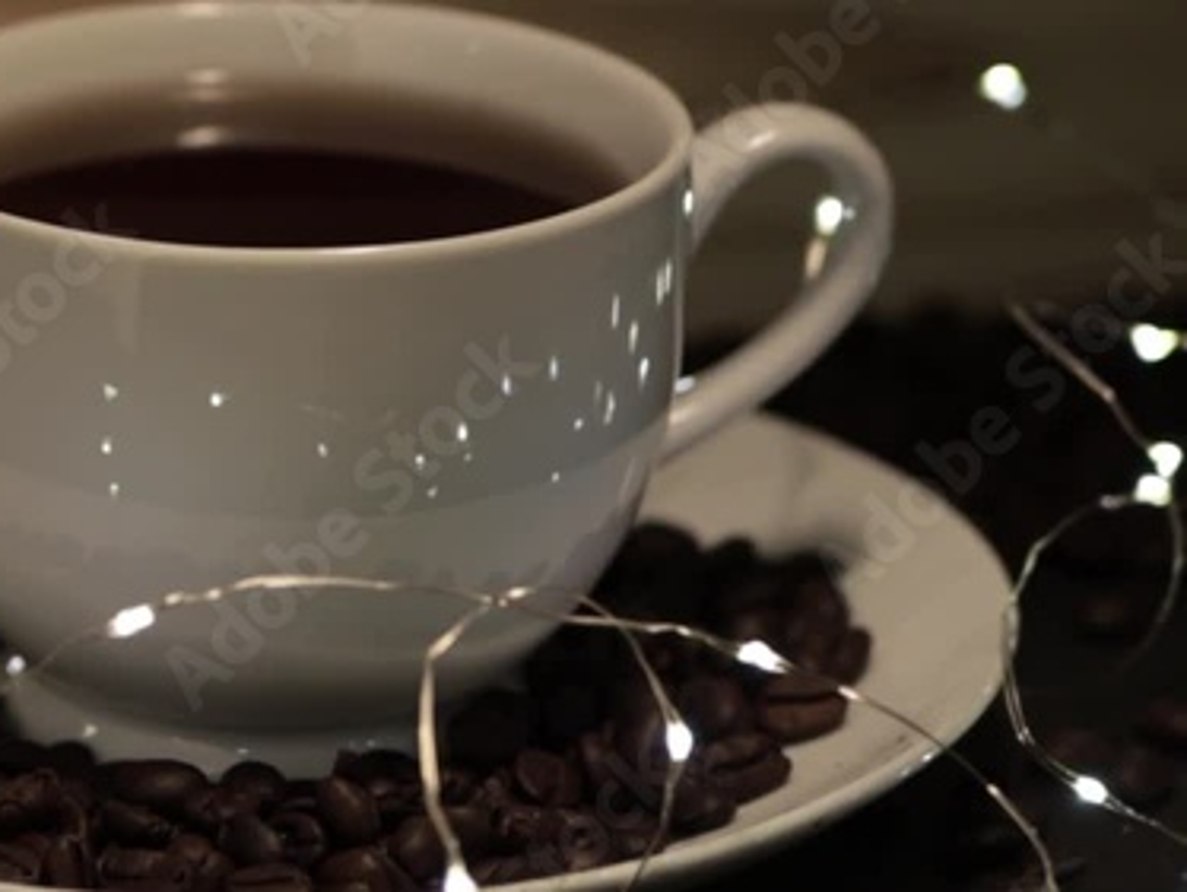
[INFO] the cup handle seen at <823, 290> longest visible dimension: 0.038 metres
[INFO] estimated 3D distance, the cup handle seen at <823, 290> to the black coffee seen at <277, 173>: 0.060 metres
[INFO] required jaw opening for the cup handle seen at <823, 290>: 0.020 metres
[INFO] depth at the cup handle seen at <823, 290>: 0.380 metres
